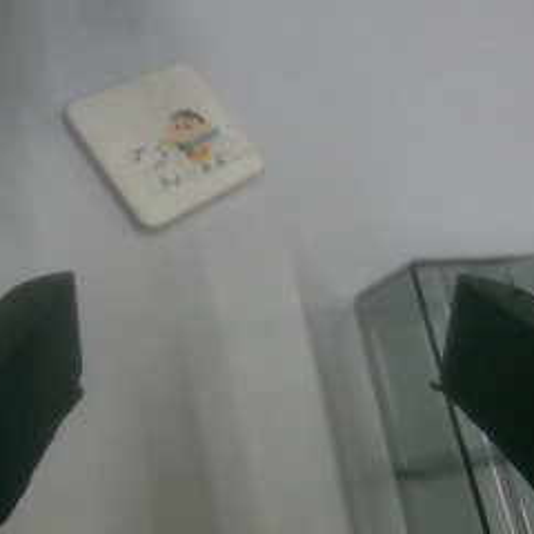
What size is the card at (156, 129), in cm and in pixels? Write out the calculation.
Real size ≈ 5.9 cm
Edges: (124, 83), (206, 199)
Apparent size = √((206 - 124)² + (199 - 83)²) = 142 px
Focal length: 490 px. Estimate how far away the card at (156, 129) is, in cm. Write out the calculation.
Depth = focal length × real size / apparent size = 490 × 5.9 / 142 = 20.4 cm
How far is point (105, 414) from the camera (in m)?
0.15
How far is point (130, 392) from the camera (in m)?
0.16
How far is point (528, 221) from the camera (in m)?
0.23
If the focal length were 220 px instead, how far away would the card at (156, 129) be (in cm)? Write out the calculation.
Depth = focal length × real size / apparent size = 220 × 5.9 / 142 = 9.1 cm
